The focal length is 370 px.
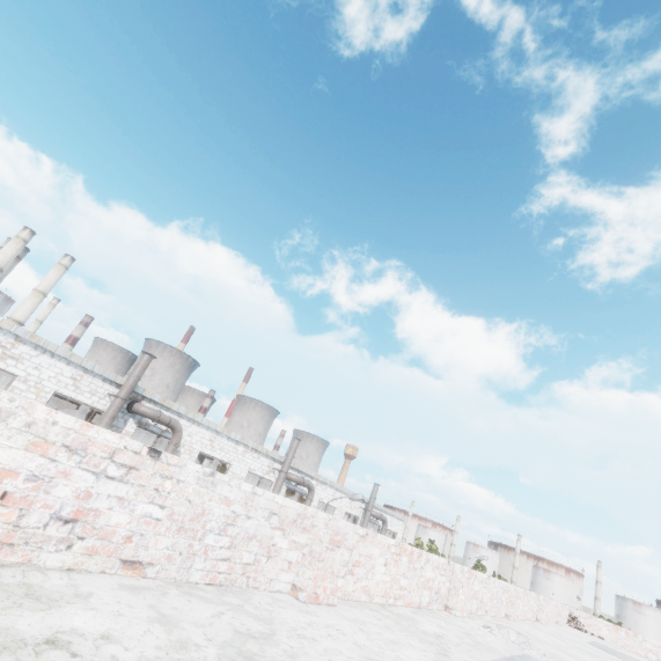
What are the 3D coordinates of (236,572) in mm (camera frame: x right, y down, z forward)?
(-806, 2113, 3222)

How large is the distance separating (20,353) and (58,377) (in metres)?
1.90

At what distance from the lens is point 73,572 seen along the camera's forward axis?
2309 millimetres

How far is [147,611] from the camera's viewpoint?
216cm

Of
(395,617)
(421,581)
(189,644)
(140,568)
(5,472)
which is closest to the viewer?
(189,644)

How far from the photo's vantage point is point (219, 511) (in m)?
3.10

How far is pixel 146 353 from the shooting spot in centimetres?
2064

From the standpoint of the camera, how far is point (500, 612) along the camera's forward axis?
30.0 ft

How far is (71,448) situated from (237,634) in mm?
1549

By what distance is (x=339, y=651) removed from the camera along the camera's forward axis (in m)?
2.68

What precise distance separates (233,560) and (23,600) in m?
1.69

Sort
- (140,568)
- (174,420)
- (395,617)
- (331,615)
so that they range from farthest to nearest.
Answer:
(174,420), (395,617), (331,615), (140,568)

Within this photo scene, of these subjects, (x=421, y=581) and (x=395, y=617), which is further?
(x=421, y=581)

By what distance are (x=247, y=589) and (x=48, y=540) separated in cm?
178

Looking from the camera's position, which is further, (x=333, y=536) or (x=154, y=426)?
(x=154, y=426)

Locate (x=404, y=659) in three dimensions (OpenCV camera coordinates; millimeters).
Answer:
(631, 2777, 3055)

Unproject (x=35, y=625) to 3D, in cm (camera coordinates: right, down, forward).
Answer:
(-127, 128, 163)

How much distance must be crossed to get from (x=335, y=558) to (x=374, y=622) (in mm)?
795

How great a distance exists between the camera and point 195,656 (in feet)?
6.11

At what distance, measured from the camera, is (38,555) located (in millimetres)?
2205

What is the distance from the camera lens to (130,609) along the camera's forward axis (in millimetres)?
2107

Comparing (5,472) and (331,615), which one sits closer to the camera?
(5,472)

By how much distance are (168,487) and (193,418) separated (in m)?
22.6
